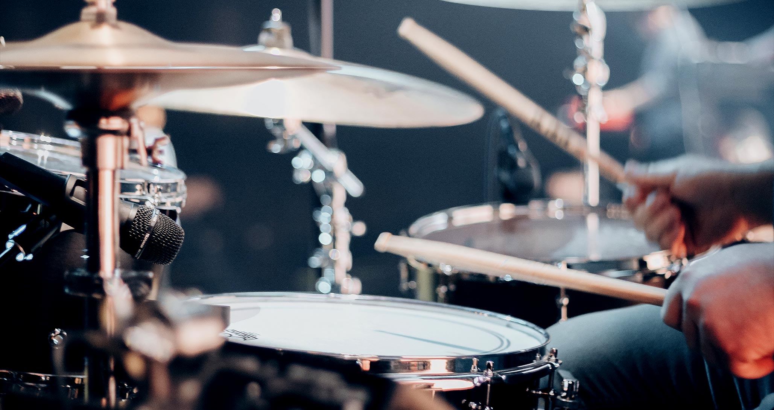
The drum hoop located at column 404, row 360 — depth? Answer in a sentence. The distance between the lens and the drum hoop located at column 404, row 360 is 36.8 in.
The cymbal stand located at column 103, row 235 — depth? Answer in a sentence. The distance between the lens and the cymbal stand located at column 103, row 235 is 36.0 in.
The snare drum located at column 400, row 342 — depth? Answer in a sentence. The distance between the lens and the snare drum located at column 400, row 342 is 42.1 in.
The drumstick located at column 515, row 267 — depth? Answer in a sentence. The distance between the lens and the drumstick located at column 515, row 267 is 45.5 in.
